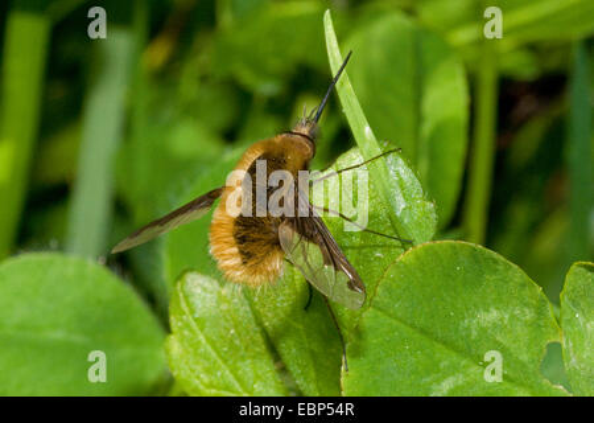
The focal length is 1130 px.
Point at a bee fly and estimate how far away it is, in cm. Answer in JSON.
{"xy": [272, 233], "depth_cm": 7.3}
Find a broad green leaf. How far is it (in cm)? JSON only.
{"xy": [291, 290], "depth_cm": 7.0}
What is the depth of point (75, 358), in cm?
8.2
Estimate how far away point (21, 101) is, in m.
0.104
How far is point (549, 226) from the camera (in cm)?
10.8
